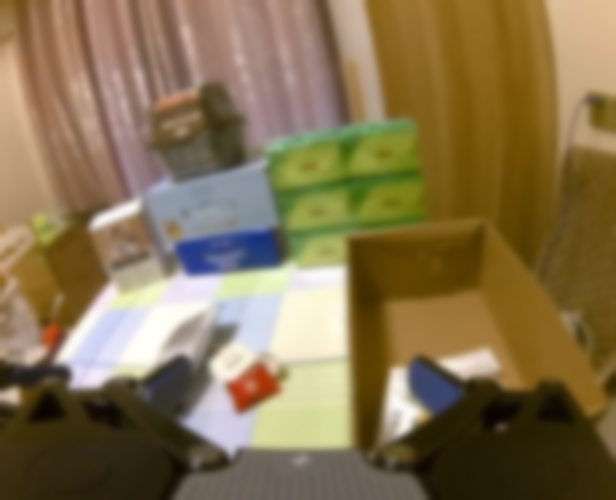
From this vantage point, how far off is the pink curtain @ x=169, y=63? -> 50.7 inches
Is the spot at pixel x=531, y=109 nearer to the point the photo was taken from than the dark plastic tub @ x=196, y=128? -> no
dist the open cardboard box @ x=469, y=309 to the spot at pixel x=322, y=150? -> 13.7 inches
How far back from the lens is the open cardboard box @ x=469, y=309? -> 18.0 inches
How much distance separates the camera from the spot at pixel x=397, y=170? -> 20.9 inches
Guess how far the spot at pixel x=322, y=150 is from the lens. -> 21.1 inches
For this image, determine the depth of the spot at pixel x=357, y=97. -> 39.8 inches
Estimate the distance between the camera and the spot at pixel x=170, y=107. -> 20.9 inches
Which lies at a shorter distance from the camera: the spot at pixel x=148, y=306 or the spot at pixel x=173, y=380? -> the spot at pixel x=173, y=380
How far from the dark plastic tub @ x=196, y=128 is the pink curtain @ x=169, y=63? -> 43.5 inches
